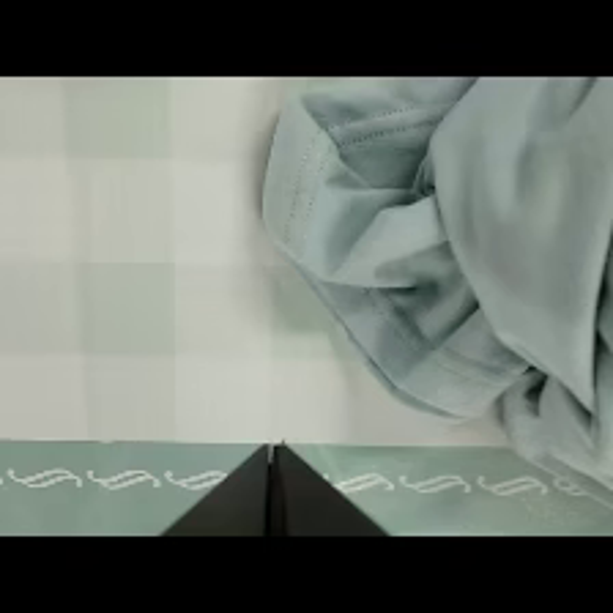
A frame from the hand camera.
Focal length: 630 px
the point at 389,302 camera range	10.5 inches
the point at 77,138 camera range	9.8 inches
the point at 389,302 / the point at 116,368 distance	4.9 inches
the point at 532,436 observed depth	11.0 inches
